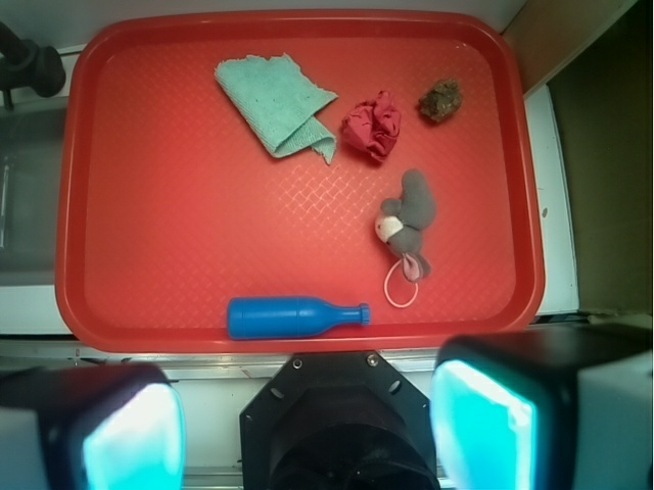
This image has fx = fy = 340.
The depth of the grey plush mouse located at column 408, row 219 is 25.9 cm.
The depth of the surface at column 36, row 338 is 27.8 cm.
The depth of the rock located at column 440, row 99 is 28.7 cm.
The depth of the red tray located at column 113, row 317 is 27.9 cm.
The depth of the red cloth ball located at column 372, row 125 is 26.8 cm.
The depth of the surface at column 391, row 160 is 30.0 cm.
